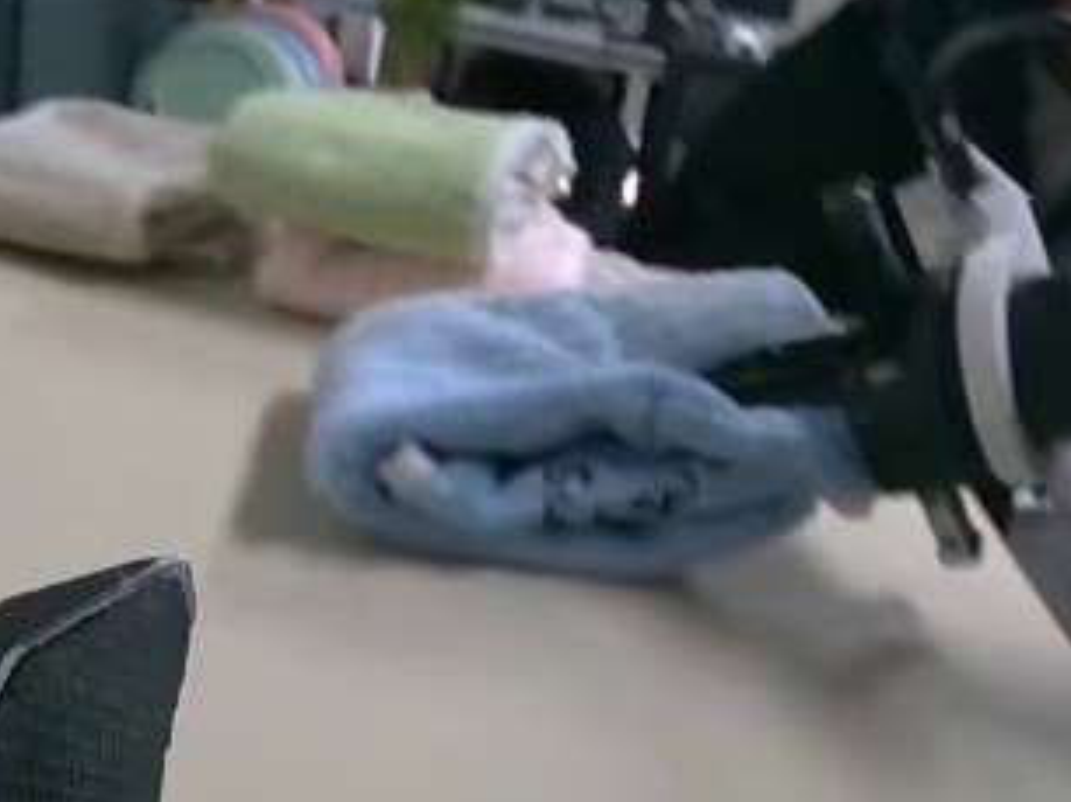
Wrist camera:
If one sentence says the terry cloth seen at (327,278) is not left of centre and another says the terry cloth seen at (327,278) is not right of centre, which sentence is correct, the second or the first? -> The second.
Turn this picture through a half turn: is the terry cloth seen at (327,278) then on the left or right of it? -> Right.
